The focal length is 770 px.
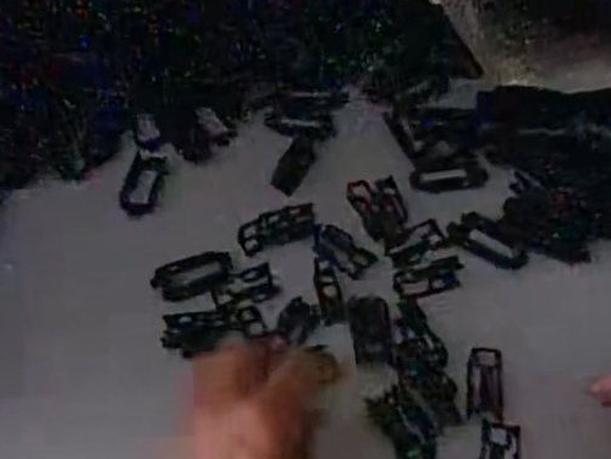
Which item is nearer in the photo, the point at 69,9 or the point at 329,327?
the point at 329,327

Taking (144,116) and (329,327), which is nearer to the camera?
(329,327)

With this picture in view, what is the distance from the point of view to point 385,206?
0.508 metres

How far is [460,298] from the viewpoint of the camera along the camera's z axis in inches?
18.14

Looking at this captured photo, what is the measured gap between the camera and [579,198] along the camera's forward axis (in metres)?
0.500

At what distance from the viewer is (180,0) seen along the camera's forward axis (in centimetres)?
55.0

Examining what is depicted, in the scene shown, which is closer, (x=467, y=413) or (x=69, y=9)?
(x=467, y=413)

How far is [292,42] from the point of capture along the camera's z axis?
566mm

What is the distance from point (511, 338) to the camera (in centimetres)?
44.3

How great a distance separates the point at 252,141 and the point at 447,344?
207mm

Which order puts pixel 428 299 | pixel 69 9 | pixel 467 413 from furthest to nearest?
pixel 69 9 → pixel 428 299 → pixel 467 413

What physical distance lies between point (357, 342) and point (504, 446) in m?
0.095

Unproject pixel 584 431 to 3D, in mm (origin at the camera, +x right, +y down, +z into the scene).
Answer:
(141, 102, 399)

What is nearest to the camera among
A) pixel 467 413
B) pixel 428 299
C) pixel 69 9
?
pixel 467 413

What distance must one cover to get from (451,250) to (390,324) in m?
0.069

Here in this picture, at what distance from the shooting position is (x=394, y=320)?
1.482 feet

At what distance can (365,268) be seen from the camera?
18.76 inches

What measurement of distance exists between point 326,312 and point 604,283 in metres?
0.165

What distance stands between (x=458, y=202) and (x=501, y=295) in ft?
0.241

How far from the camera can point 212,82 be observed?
569 millimetres

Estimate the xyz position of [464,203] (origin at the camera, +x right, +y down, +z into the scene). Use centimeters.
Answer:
(10.3, -1.7, 50.5)

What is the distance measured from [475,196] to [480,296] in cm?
7.7

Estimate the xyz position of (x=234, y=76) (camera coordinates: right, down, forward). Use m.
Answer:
(-0.053, -0.113, 0.570)
